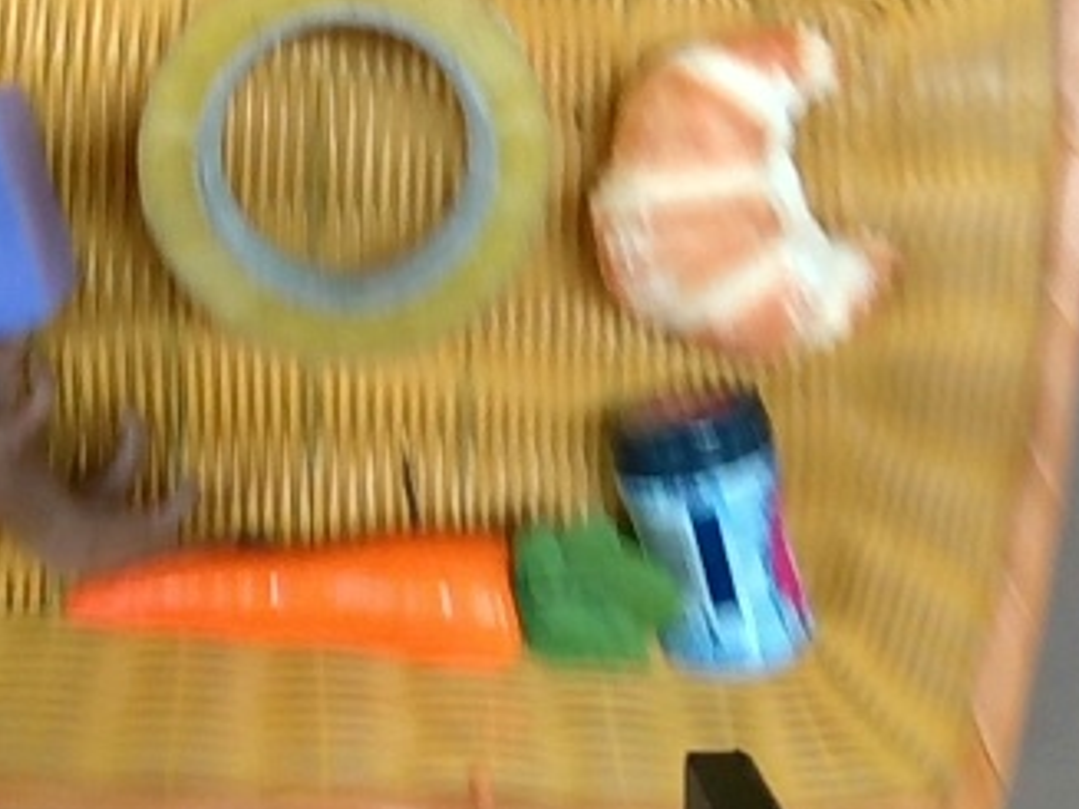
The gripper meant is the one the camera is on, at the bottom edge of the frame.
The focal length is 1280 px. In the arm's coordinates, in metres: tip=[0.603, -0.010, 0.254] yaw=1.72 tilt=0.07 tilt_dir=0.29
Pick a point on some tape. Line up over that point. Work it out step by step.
Tape: at (275, 302)
Spot straight below the gripper: (347, 351)
Offset right in the picture ≈ -0.020 m
Offset up in the picture ≈ 0.023 m
Picture right, in the arm's axes = (cos(yaw), sin(yaw)) = (cos(1.72), sin(1.72)) = (-0.149, 0.989)
Picture up, in the arm's axes = (-sin(yaw), cos(yaw)) = (-0.989, -0.149)
Move = offset right × picture right + offset up × picture up = -0.020 × (-0.149, 0.989) + 0.023 × (-0.989, -0.149) = (-0.020, -0.023) m
Target = tip + move = (0.603, -0.010) + (-0.020, -0.023) = (0.583, -0.033) m
Distance to move = √((-0.020)² + (-0.023)²) = 0.030 m
Lined up already (within 0.02 m)? 0.030 ≥ 0.02, so no
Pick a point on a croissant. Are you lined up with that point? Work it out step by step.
Croissant: at (714, 252)
Spot straight below the gripper: (347, 351)
Offset right in the picture ≈ 0.105 m
Offset up in the picture ≈ 0.037 m
Picture right, in the arm's axes = (cos(yaw), sin(yaw)) = (cos(1.72), sin(1.72)) = (-0.149, 0.989)
Picture up, in the arm's axes = (-sin(yaw), cos(yaw)) = (-0.989, -0.149)
Move = offset right × picture right + offset up × picture up = 0.105 × (-0.149, 0.989) + 0.037 × (-0.989, -0.149) = (-0.052, 0.098) m
Target = tip + move = (0.603, -0.010) + (-0.052, 0.098) = (0.551, 0.088) m
Distance to move = √((-0.052)² + 0.098²) = 0.111 m
Lined up (within 0.02 m)? 0.111 ≥ 0.02, so no
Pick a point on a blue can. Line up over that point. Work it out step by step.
Blue can: at (694, 460)
Spot straight below the gripper: (347, 351)
Offset right in the picture ≈ 0.103 m
Offset up in the picture ≈ -0.026 m
Picture right, in the arm's axes = (cos(yaw), sin(yaw)) = (cos(1.72), sin(1.72)) = (-0.149, 0.989)
Picture up, in the arm's axes = (-sin(yaw), cos(yaw)) = (-0.989, -0.149)
Move = offset right × picture right + offset up × picture up = 0.103 × (-0.149, 0.989) + (-0.026) × (-0.989, -0.149) = (0.010, 0.106) m
Target = tip + move = (0.603, -0.010) + (0.010, 0.106) = (0.613, 0.096) m
Distance to move = √(0.010² + 0.106²) = 0.106 m
Lined up already (within 0.02 m)? 0.106 ≥ 0.02, so no
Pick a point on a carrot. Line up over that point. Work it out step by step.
Carrot: at (424, 599)
Spot straight below the gripper: (347, 351)
Offset right in the picture ≈ 0.023 m
Offset up in the picture ≈ -0.071 m
Picture right, in the arm's axes = (cos(yaw), sin(yaw)) = (cos(1.72), sin(1.72)) = (-0.149, 0.989)
Picture up, in the arm's axes = (-sin(yaw), cos(yaw)) = (-0.989, -0.149)
Move = offset right × picture right + offset up × picture up = 0.023 × (-0.149, 0.989) + (-0.071) × (-0.989, -0.149) = (0.067, 0.033) m
Target = tip + move = (0.603, -0.010) + (0.067, 0.033) = (0.670, 0.023) m
Distance to move = √(0.067² + 0.033²) = 0.075 m
Lined up already (within 0.02 m)? 0.075 ≥ 0.02, so no
